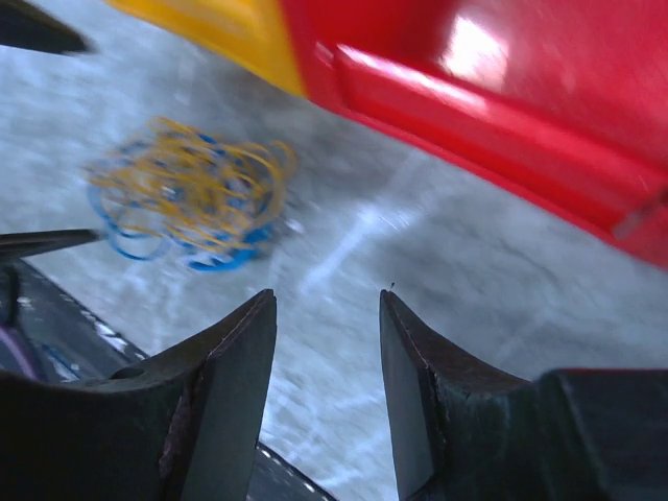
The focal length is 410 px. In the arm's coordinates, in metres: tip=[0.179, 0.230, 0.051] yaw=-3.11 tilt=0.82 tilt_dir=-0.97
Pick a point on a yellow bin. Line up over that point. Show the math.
Yellow bin: pixel (244, 30)
Spot straight below the gripper: (373, 275)
Gap right in the image ≈ -0.024 m
Gap up in the image ≈ 0.092 m
Image right, in the arm's axes = (cos(yaw), sin(yaw)) = (cos(-3.11), sin(-3.11)) = (-1.000, -0.032)
Image up, in the arm's axes = (-sin(yaw), cos(yaw)) = (0.032, -1.000)
Move = gap right × image right + gap up × image up = -0.024 × (-1.000, -0.032) + 0.092 × (0.032, -1.000) = (0.027, -0.091) m
Goal = tip + move = (0.179, 0.230) + (0.027, -0.091) = (0.206, 0.139) m
Distance to move = √(0.027² + (-0.091)²) = 0.095 m
Lined up to begin with (within 0.02 m)? 0.095 ≥ 0.02, so no
